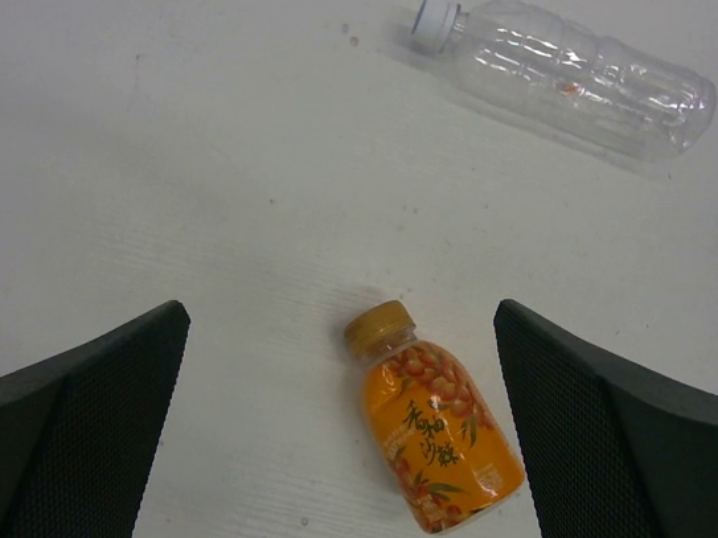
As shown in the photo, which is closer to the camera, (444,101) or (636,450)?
(636,450)

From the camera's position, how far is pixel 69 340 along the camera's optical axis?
0.283 meters

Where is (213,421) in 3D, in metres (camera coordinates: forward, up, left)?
(0.292, -0.085, 0.082)

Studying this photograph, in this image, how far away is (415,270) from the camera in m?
0.336

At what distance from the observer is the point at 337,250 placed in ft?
1.070

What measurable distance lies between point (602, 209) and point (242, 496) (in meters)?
0.311

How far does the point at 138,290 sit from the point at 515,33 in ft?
0.927

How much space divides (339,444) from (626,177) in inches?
11.36

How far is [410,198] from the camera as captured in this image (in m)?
0.344

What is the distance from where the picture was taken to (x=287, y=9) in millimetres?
347

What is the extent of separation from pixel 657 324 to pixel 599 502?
338mm

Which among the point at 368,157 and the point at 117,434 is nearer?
the point at 117,434

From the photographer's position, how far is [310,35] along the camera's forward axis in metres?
0.347

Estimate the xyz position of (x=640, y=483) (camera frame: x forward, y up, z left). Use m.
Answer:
(0.070, -0.029, -0.038)

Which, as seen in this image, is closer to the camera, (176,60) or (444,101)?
(176,60)

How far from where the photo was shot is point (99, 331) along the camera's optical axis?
0.287 meters

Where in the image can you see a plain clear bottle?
(579, 73)

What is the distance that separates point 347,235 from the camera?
12.95 inches
